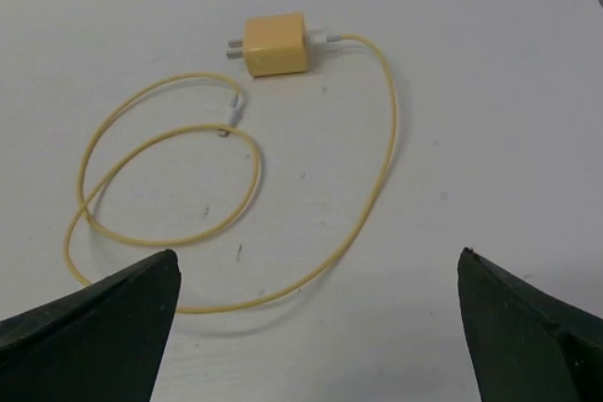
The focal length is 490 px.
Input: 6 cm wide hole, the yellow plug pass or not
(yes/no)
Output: yes
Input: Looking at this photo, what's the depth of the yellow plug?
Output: roughly 33.5 cm
